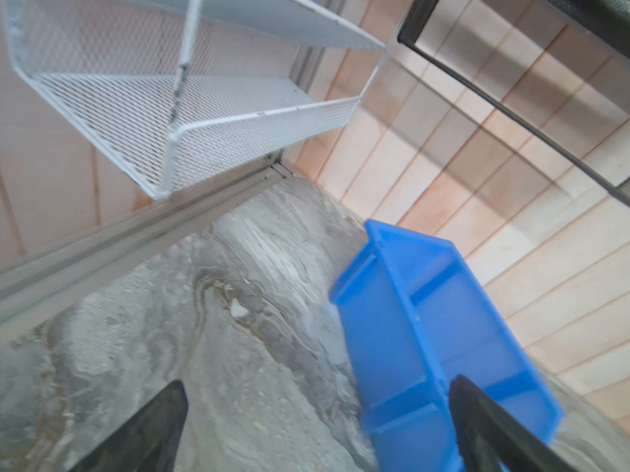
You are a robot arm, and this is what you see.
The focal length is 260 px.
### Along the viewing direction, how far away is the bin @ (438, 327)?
~14.0in

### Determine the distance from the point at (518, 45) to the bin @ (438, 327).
~14.9in

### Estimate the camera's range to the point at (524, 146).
~16.0in

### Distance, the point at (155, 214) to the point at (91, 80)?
~7.4in

